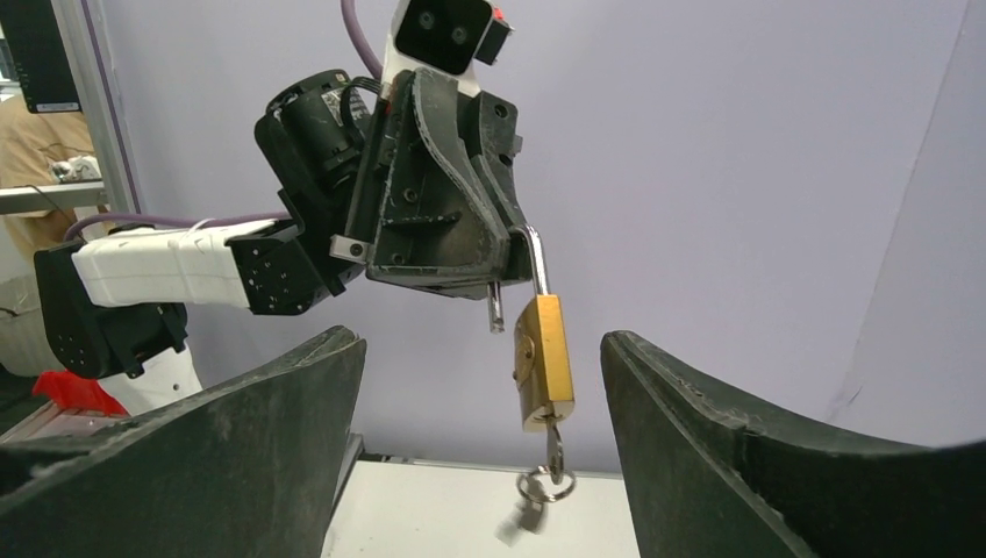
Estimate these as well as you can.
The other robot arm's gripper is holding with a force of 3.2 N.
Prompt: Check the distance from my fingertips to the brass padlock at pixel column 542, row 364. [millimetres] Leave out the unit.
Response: 23

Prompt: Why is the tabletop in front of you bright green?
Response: It isn't green; it's white.

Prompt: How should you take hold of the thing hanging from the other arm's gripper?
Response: Grip its body gently from both sides.

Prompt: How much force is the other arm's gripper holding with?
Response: The other arm's gripper is holding with a force of 3.2 N.

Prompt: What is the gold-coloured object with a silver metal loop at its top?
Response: It is a padlock.

